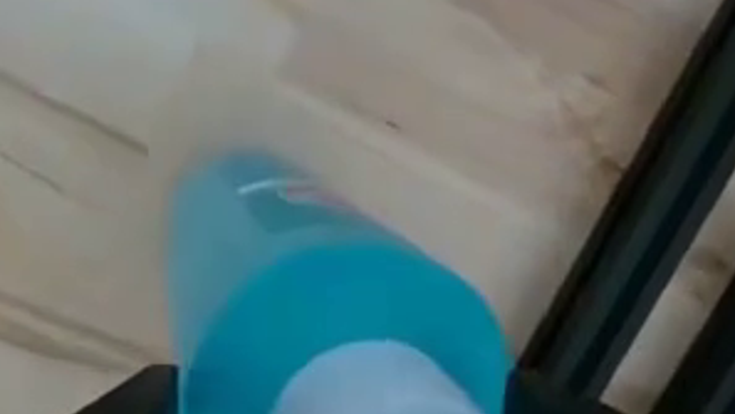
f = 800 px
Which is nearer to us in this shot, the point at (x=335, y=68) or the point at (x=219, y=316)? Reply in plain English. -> Between the point at (x=335, y=68) and the point at (x=219, y=316), the one closer to the camera is the point at (x=219, y=316).
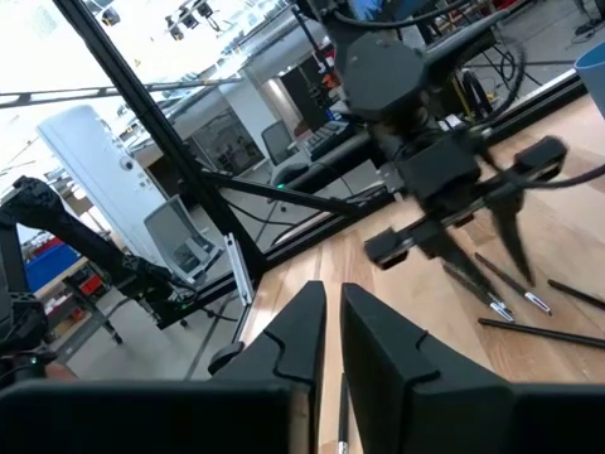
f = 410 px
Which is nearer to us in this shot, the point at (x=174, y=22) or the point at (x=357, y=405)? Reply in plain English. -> Between the point at (x=174, y=22) and the point at (x=357, y=405), the one closer to the camera is the point at (x=357, y=405).
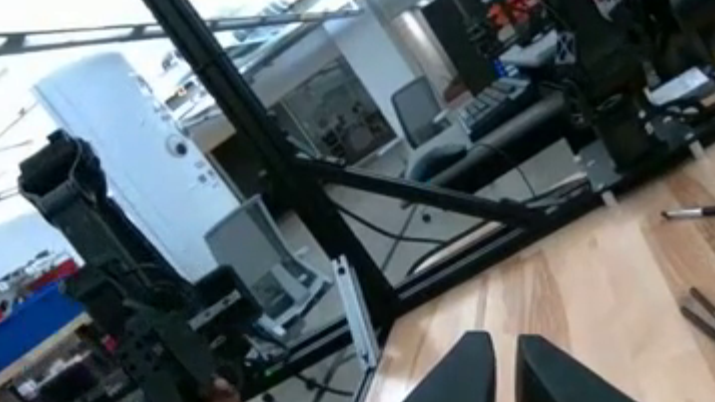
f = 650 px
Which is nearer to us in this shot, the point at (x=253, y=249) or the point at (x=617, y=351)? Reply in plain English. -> Between the point at (x=253, y=249) and the point at (x=617, y=351), the one closer to the camera is the point at (x=617, y=351).
